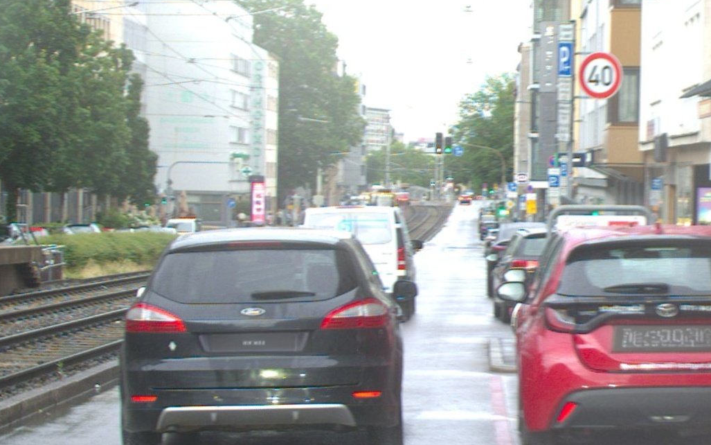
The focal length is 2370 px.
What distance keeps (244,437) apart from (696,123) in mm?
39140

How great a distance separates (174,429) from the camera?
46.3 ft

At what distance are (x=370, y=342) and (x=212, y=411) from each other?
1.02m

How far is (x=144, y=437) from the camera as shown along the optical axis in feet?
46.5

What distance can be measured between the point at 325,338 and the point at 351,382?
0.30m

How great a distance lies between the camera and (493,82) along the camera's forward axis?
29.3 metres

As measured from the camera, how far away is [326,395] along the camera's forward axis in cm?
1404

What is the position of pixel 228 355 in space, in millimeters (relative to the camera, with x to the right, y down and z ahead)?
(-751, 778, 14061)

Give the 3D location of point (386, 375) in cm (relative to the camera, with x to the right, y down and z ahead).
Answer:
(19, 91, 1420)

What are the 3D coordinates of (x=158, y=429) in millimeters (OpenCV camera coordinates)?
(-1167, 1222, 14146)

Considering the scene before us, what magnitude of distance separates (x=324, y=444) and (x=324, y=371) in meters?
0.97

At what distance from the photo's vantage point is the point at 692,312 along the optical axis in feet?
45.4

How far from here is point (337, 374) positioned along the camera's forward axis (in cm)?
1405

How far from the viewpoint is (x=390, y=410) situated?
46.4 feet

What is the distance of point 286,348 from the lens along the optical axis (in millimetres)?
14028

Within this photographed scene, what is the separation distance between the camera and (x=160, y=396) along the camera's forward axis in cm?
1416
